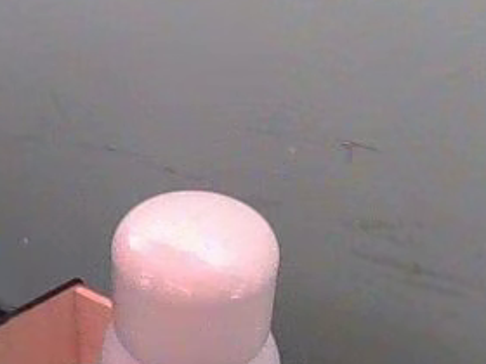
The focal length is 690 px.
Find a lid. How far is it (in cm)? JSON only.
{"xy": [195, 252], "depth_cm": 12.6}
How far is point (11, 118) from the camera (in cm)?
53.0
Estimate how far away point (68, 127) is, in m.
0.490
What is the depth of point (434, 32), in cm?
30.5
